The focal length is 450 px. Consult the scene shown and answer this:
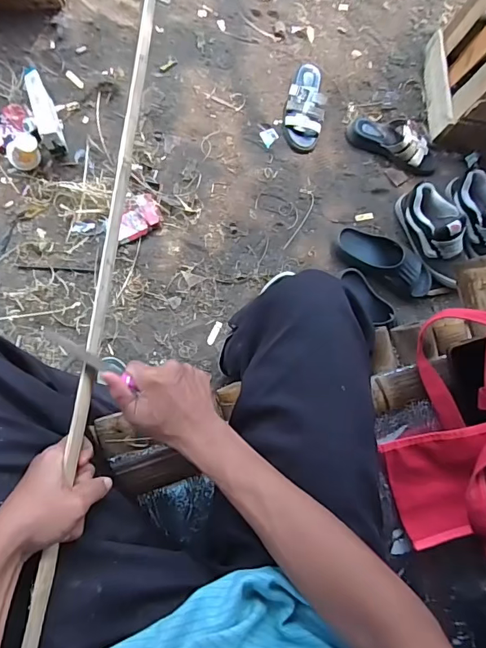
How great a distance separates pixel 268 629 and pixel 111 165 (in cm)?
101.1

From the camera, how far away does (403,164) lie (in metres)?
1.186

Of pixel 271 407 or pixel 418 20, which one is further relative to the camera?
pixel 418 20

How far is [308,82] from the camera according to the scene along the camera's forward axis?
117.0cm

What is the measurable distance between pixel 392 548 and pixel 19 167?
109.2cm

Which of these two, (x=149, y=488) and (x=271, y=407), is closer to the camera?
(x=271, y=407)

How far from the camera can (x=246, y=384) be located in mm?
493

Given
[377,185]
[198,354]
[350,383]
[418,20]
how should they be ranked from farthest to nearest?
[418,20], [377,185], [198,354], [350,383]

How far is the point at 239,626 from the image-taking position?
36.9 cm

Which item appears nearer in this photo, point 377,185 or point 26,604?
point 26,604

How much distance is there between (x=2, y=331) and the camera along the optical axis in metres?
0.968

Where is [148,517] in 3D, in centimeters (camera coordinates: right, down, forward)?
(-10.9, 22.4, 51.9)

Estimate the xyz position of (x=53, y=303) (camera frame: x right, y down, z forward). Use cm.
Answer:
(-42.7, -4.6, 101.0)

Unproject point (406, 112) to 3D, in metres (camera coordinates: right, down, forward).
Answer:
(0.448, -0.579, 1.227)

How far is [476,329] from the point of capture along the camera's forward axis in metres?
0.593

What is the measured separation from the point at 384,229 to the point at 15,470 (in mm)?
987

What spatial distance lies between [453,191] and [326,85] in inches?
17.47

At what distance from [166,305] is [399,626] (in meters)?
0.822

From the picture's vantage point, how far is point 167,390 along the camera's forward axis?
0.462 m

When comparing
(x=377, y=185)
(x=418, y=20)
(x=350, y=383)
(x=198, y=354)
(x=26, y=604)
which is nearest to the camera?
(x=26, y=604)

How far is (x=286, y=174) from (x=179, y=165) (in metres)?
0.270

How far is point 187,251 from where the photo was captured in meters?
1.074

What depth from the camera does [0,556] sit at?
358mm
